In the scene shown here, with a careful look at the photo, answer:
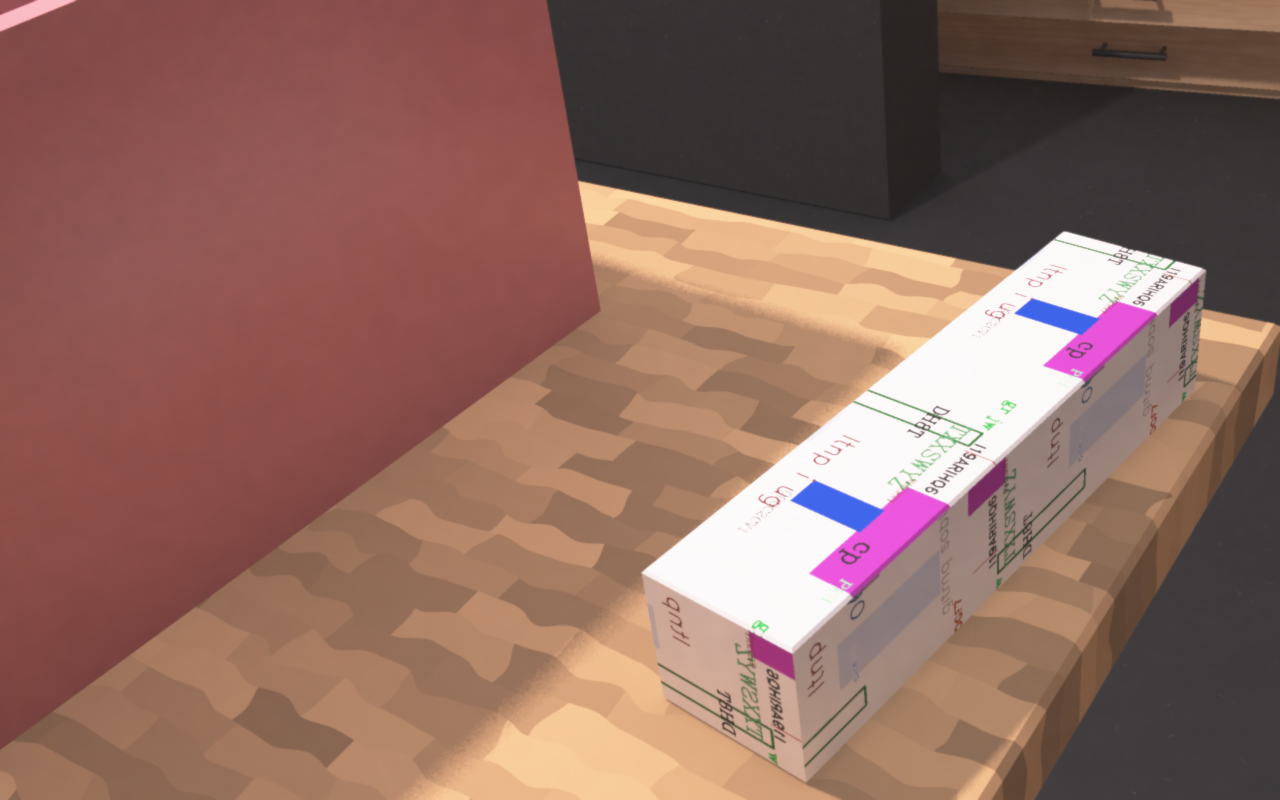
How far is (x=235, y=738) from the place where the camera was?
37.9cm

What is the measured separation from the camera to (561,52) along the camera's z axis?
2146 mm

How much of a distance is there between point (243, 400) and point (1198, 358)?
28.9 cm

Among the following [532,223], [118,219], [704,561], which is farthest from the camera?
[532,223]

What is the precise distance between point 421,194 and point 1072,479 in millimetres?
208

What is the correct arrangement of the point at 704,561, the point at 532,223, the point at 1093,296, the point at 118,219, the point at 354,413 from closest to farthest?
1. the point at 704,561
2. the point at 118,219
3. the point at 1093,296
4. the point at 354,413
5. the point at 532,223

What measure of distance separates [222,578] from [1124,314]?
10.52 inches

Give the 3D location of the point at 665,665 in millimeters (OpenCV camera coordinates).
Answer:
(6, 65, 360)

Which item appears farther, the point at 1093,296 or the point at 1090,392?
the point at 1093,296

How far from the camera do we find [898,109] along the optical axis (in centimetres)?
190.1

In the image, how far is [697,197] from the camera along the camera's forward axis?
6.872ft

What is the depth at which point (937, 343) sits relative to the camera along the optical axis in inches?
16.00

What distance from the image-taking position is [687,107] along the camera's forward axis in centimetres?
206.1

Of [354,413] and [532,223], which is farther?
[532,223]

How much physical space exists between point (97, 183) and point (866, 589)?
21.1 centimetres

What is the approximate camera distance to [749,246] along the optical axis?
554mm

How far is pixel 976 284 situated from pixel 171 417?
27.2cm

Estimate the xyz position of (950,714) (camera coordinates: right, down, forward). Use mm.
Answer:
(74, 75, 353)

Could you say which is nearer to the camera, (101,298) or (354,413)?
(101,298)

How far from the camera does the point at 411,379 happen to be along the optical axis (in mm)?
466

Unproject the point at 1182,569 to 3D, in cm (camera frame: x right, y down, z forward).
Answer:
(49.8, 15.6, 135.2)

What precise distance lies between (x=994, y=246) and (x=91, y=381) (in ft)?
5.311

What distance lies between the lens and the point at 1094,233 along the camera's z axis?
1865 millimetres
